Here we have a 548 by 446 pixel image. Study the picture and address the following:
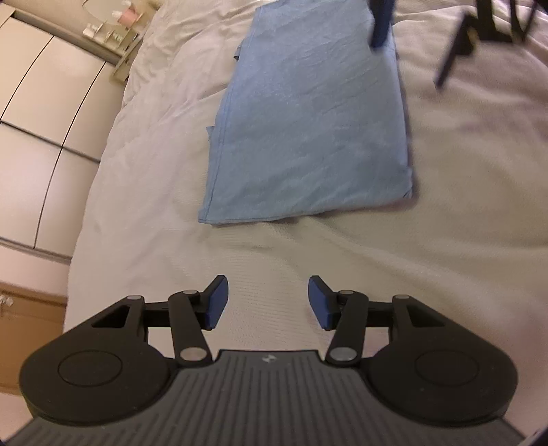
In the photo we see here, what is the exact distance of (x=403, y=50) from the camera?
0.196 m

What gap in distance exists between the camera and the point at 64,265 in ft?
4.519

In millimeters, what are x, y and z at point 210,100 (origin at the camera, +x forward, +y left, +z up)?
(416, 106, 215)

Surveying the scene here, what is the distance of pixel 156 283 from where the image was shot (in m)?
0.342

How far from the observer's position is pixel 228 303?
0.844 feet

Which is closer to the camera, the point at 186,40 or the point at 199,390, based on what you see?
the point at 199,390

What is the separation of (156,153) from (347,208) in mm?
425

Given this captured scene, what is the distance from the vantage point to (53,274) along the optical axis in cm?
130.0

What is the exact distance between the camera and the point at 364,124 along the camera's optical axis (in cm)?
20.8

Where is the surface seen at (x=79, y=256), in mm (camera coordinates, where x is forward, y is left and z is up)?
(684, 632, -113)

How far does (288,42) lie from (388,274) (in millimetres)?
358

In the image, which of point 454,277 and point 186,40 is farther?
point 186,40

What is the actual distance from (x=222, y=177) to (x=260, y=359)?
27.7 centimetres

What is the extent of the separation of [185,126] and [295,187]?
30.2cm

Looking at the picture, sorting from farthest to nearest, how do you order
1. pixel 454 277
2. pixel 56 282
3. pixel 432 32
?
pixel 56 282 > pixel 432 32 > pixel 454 277

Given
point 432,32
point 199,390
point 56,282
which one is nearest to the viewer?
point 199,390

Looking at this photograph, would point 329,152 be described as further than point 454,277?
Yes

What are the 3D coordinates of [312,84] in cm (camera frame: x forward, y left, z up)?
(26.9, -5.0, 15.9)

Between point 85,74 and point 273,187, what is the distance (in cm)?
228.6

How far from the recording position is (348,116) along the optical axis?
22.3cm

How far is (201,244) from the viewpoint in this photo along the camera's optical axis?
31.2cm

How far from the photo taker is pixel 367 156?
200 millimetres

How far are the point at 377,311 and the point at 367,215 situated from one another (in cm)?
12.1
